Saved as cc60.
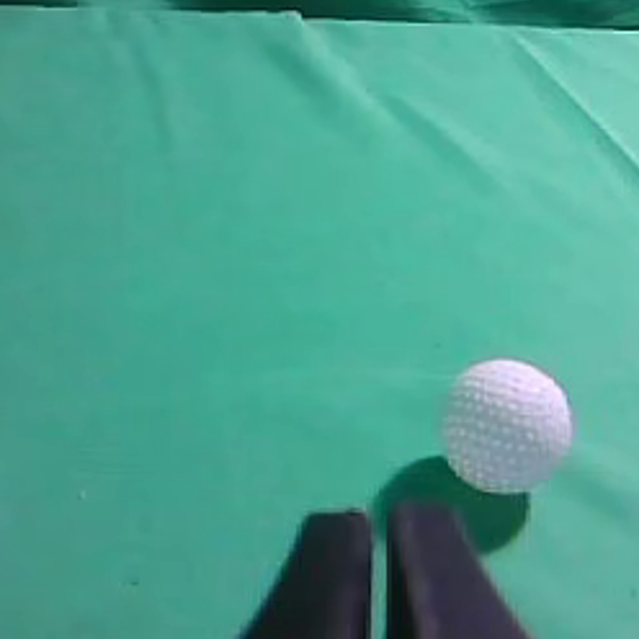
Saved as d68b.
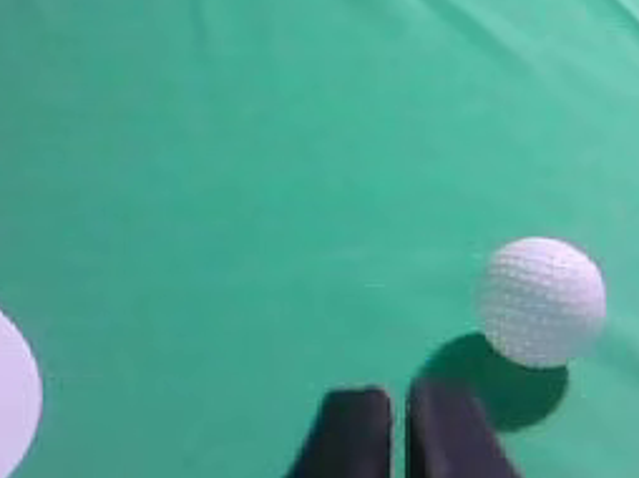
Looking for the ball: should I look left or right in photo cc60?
right
